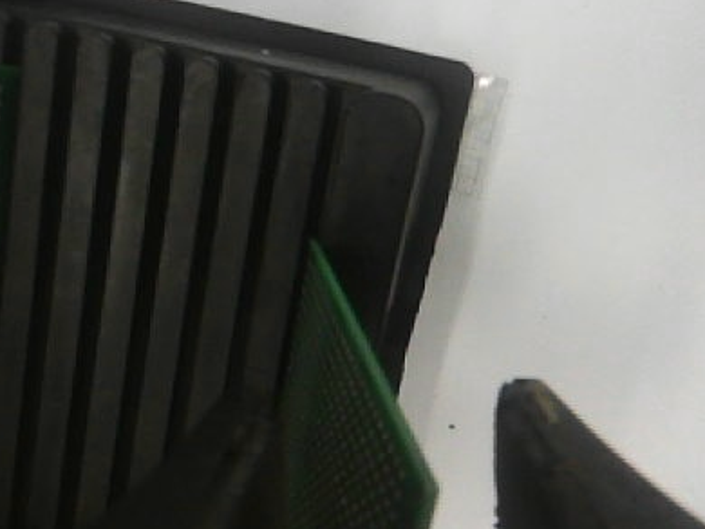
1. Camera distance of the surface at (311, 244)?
15.7 centimetres
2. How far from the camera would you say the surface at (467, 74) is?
17.7 centimetres
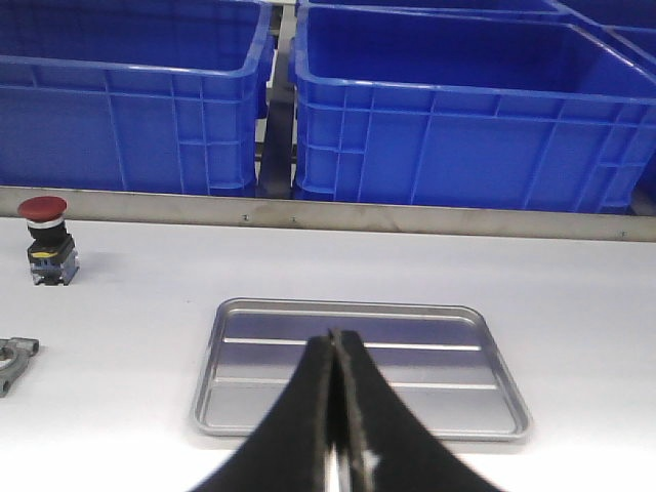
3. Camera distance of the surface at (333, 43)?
79.1 centimetres
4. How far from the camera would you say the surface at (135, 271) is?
50.0 centimetres
